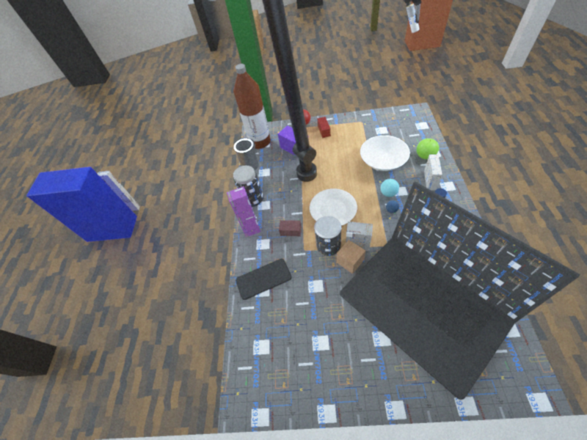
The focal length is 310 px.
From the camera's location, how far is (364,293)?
831 mm

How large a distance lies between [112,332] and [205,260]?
0.610 metres

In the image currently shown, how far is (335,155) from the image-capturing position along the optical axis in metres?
1.147

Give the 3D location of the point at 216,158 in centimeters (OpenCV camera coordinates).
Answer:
(-58.5, -47.3, 236.0)

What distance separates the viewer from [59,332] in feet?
5.619

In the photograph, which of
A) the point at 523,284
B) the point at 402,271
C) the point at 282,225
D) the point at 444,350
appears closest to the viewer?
the point at 523,284

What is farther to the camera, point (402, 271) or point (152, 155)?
point (152, 155)

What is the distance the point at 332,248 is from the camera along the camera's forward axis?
87.9cm

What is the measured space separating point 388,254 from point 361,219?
148mm

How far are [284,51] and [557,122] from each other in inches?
93.80

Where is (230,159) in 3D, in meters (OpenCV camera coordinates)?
(-0.479, -0.457, 2.334)

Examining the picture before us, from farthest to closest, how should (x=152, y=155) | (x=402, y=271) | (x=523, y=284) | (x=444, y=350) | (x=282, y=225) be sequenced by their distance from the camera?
1. (x=152, y=155)
2. (x=282, y=225)
3. (x=402, y=271)
4. (x=444, y=350)
5. (x=523, y=284)

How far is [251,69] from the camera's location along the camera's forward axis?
6.865 ft

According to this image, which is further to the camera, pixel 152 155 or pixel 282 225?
pixel 152 155

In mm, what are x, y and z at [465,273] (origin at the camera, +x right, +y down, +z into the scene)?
(434, 134, 781)

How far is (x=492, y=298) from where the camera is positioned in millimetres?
759

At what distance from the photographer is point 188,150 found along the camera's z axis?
96.24 inches

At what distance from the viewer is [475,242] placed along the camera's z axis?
2.328ft

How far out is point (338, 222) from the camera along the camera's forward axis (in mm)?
851

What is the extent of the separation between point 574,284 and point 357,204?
1.352 meters

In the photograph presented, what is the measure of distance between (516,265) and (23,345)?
2.015m

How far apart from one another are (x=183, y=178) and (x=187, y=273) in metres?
0.787

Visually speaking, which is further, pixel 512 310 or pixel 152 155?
pixel 152 155
